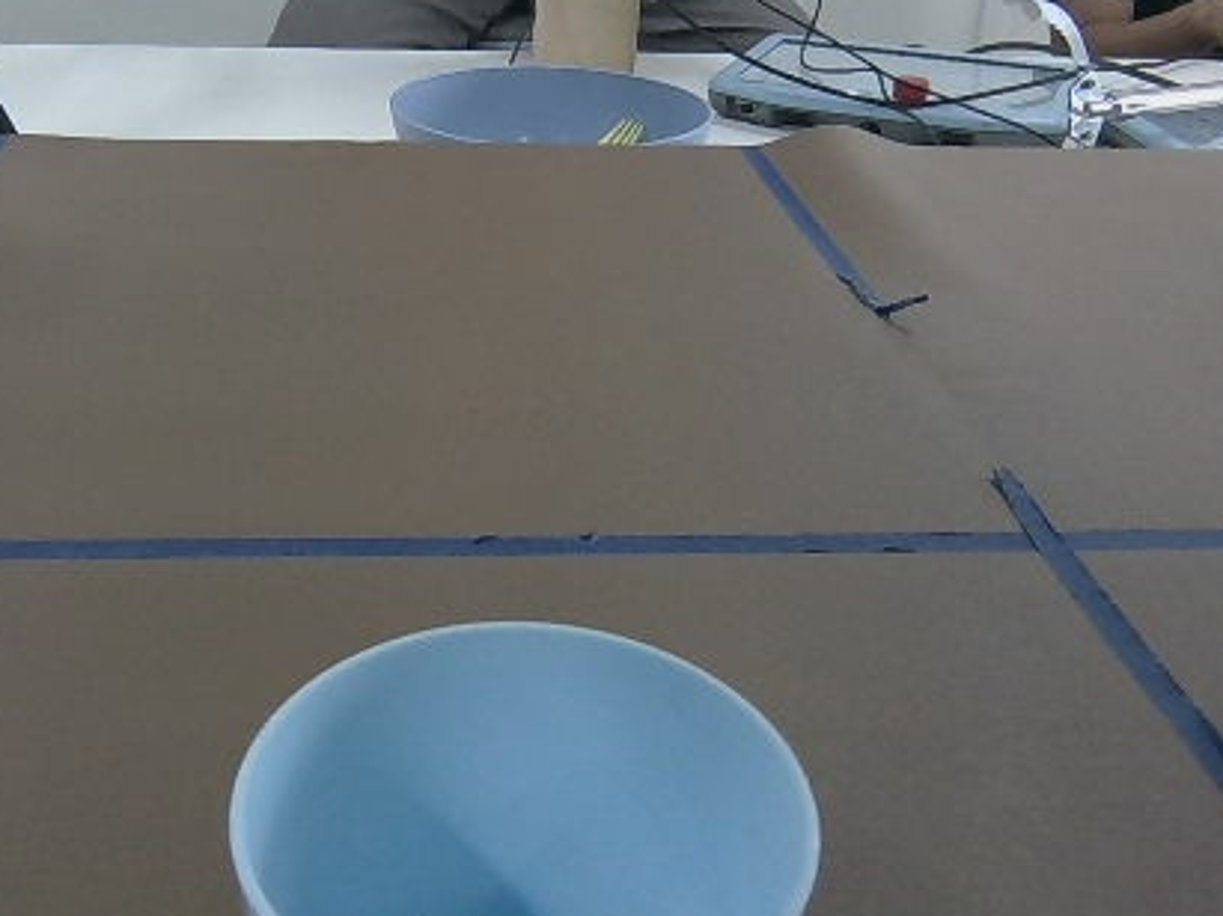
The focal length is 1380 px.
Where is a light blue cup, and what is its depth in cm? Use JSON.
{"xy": [486, 102], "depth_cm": 90.4}
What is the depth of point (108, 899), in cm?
27.7
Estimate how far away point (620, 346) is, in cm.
51.9
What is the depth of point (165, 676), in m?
0.340
